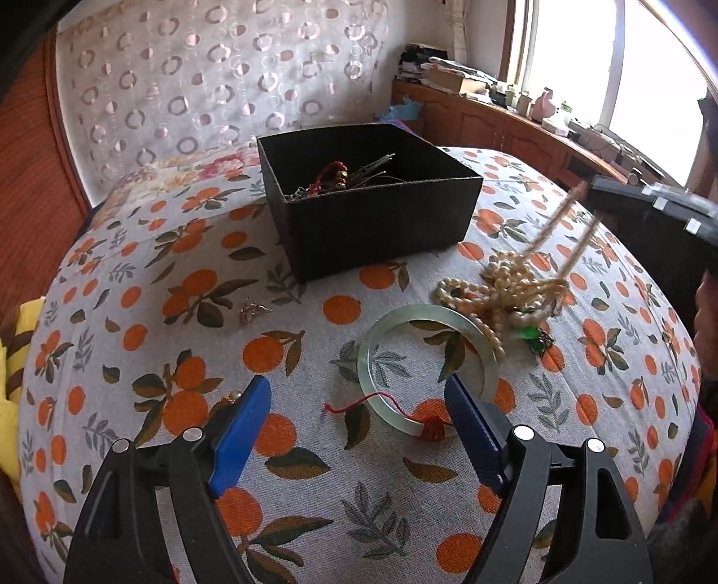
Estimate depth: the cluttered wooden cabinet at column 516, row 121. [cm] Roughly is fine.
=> Its depth is about 100 cm.
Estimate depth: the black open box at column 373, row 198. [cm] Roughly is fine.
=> Its depth is about 13 cm.
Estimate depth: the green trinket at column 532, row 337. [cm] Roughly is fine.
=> Its depth is about 14 cm.
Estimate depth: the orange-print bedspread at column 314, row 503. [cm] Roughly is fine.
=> Its depth is about 9 cm.
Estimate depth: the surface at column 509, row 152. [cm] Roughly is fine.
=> Its depth is about 113 cm.
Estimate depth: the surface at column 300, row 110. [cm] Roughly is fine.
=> Its depth is about 161 cm.
